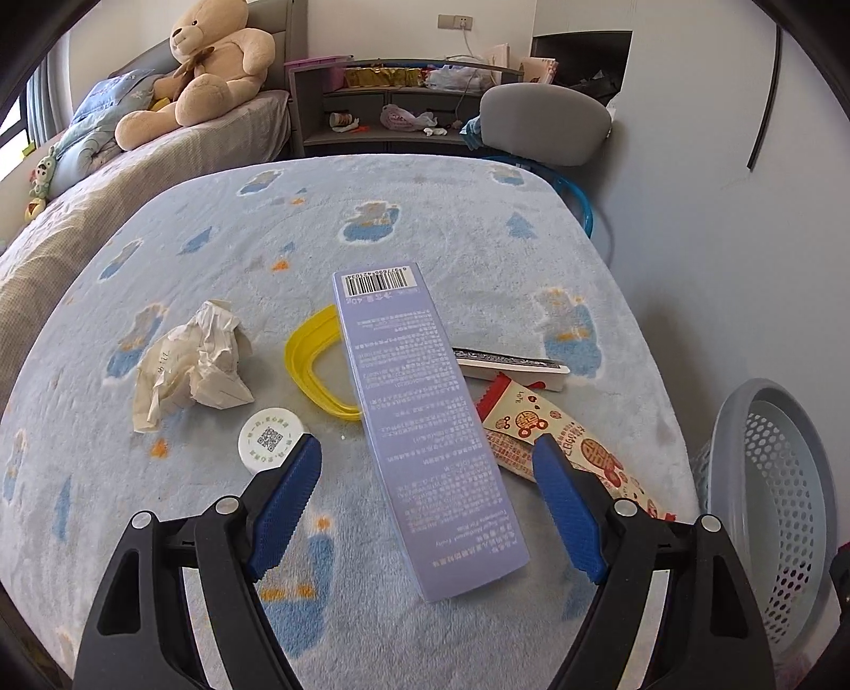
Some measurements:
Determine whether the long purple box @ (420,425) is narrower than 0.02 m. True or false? False.
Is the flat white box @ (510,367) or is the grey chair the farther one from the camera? The grey chair.
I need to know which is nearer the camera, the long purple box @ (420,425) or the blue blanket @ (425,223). The long purple box.
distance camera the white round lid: 0.146 m.
